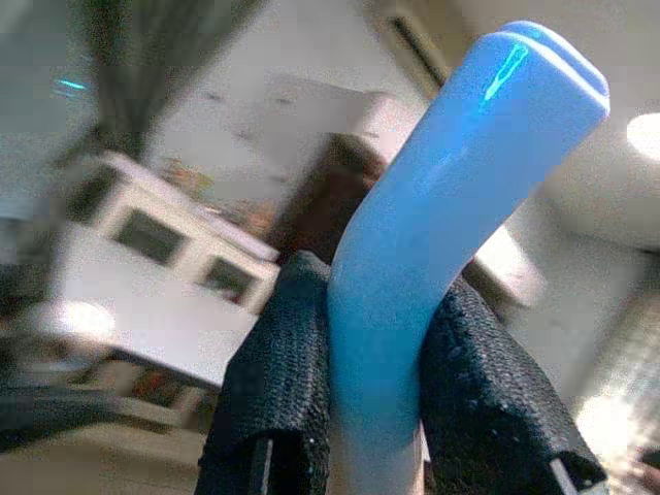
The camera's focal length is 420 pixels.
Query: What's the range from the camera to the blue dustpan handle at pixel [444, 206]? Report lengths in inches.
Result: 2.7 inches
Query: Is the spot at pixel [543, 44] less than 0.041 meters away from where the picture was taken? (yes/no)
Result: no
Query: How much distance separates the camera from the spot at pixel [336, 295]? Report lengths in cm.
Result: 7.8 centimeters
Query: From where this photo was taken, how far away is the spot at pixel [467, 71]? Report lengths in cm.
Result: 7.0 centimeters
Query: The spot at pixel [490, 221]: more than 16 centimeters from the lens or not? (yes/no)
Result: no
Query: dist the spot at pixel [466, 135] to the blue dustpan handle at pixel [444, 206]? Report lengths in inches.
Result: 0.5 inches
